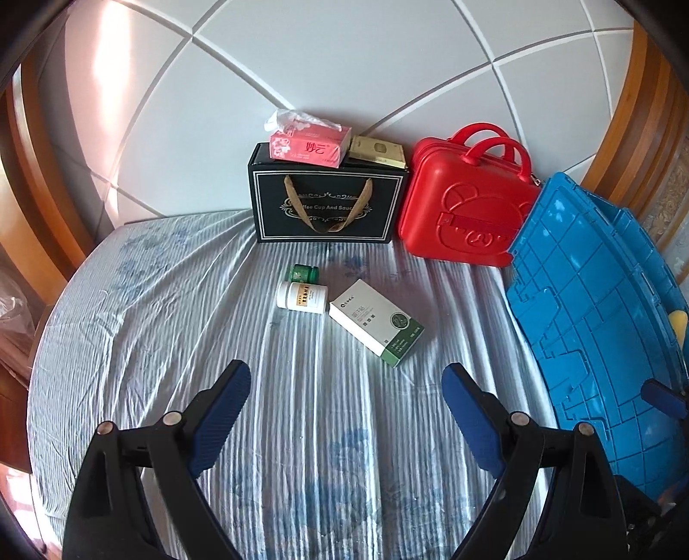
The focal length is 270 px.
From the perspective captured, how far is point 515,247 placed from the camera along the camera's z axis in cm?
42.8

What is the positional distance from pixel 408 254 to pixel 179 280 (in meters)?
0.48

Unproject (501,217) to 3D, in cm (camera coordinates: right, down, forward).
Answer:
(30.3, -14.4, 43.3)

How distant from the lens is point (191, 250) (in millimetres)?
504

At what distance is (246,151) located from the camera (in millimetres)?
487

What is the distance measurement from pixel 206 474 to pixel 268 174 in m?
0.48

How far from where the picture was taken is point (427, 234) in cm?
47.9

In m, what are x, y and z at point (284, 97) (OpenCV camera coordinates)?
(-0.115, -0.377, 0.405)

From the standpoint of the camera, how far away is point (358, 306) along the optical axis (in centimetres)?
42.4

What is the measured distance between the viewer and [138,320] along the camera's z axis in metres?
0.39

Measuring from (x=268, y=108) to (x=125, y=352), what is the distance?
535 mm

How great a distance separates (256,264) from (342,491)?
16.65 inches

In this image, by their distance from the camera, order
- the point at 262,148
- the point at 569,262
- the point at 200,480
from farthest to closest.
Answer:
the point at 262,148
the point at 569,262
the point at 200,480

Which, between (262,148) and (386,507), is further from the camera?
(262,148)

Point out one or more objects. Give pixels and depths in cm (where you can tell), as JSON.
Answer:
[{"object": "white pill bottle", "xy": [302, 296], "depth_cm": 41.7}, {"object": "red carry case", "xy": [467, 206], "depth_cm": 42.1}, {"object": "small green jar", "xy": [303, 272], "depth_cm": 44.9}, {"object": "pink tissue pack", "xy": [307, 146], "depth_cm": 36.7}, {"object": "black gift box", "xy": [327, 202], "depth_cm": 46.9}, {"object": "blue plastic crate", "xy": [594, 311]}]

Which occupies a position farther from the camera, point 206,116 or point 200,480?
point 206,116

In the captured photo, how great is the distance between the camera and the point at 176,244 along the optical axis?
0.51 metres

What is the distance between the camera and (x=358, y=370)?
396mm
